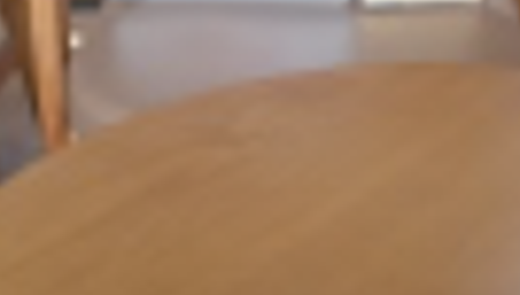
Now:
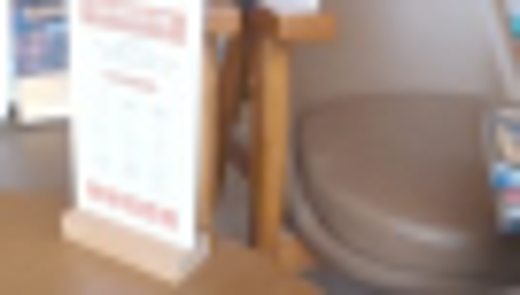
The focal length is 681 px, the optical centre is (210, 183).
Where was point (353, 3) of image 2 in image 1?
out of view
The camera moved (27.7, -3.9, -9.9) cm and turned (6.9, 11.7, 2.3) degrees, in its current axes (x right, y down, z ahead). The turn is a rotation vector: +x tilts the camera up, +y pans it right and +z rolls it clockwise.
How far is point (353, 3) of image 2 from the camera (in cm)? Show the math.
In image 1: out of view, so can't triangulate
Estimated depth ≈ 108.0 cm
